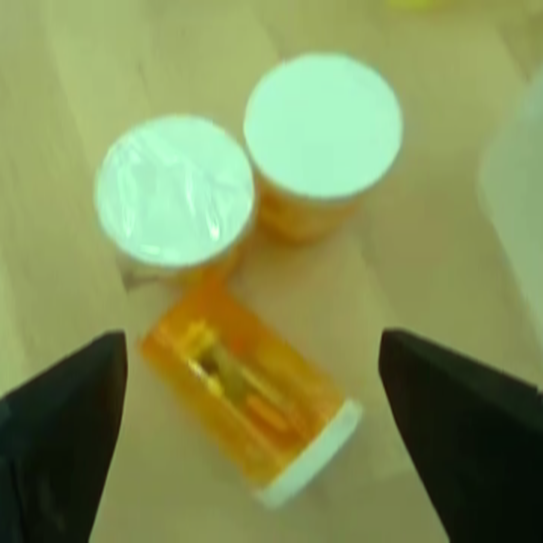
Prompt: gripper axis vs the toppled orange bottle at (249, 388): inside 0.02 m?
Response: No

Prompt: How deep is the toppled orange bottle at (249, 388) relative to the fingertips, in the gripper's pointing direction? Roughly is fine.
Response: 0.04 m

